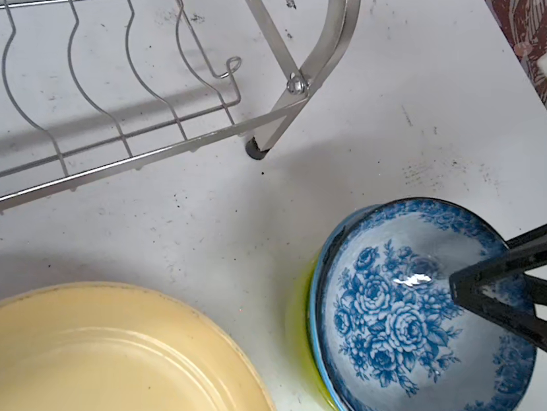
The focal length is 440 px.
- proximity winner point (451,101) vs point (179,131): point (179,131)
- camera depth of point (189,92): 322 mm
- greater camera distance (point (255,306), point (383,210)): point (255,306)
